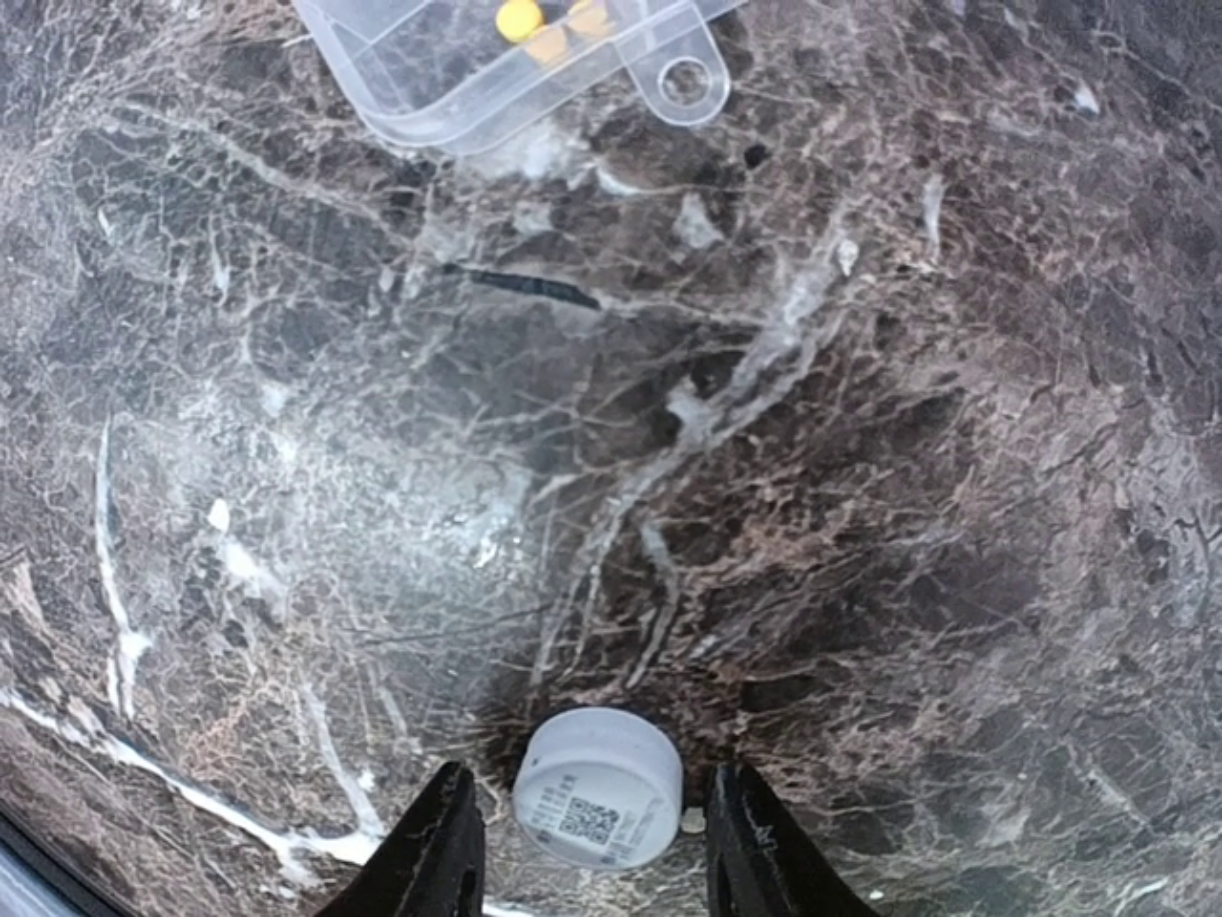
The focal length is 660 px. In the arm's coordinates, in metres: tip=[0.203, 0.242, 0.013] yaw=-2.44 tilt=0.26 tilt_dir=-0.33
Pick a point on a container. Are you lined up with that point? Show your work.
Container: at (426, 71)
Going straight down, the gripper lands at: (595, 792)
Offset right in the picture ≈ -0.022 m
Offset up in the picture ≈ 0.105 m
Picture right, in the arm's axes = (cos(yaw), sin(yaw)) = (cos(-2.44), sin(-2.44)) = (-0.764, -0.645)
Picture up, in the arm's axes = (-sin(yaw), cos(yaw)) = (0.645, -0.764)
Move = offset right * picture right + offset up * picture up = -0.022 * (-0.764, -0.645) + 0.105 * (0.645, -0.764) = (0.085, -0.066) m
Target = tip + move = (0.203, 0.242) + (0.085, -0.066) = (0.288, 0.176) m
Distance to move = sqrt(0.085^2 + (-0.066)^2) = 0.108 m
Lined up (within 0.02 m)? 0.108 >= 0.02, so no
